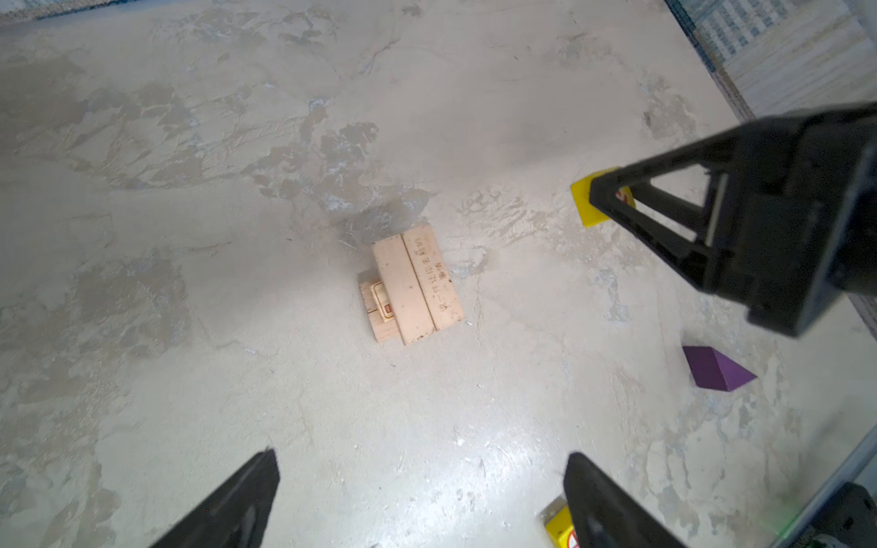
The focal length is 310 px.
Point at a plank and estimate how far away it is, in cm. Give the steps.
Position in the image: (430, 269)
Edges: (414, 227), (451, 324)
Span in the image = sqrt((451 - 414)^2 + (324 - 227)^2) = 104 px
Physical span ≈ 7.5 cm
Depth = focal length * physical span / span in the image = 310 * 7.5 / 104 = 22.4 cm
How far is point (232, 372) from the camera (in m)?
0.248
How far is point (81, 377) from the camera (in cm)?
23.0
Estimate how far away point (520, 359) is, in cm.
29.4
